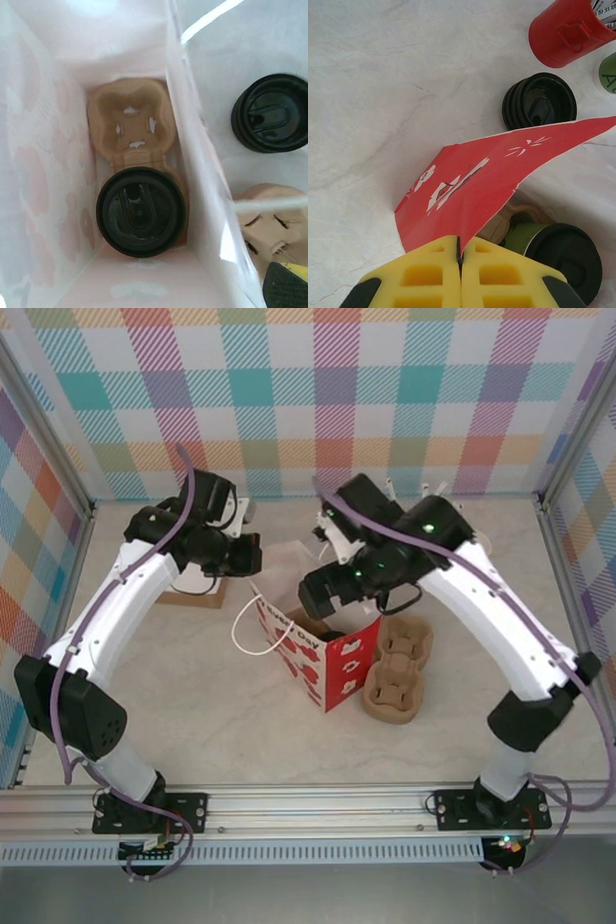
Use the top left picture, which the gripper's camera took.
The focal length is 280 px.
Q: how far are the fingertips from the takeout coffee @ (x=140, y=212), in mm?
178 millimeters.
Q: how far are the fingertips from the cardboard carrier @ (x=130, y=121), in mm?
316 millimeters.
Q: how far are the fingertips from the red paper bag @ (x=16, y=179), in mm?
125 millimeters.
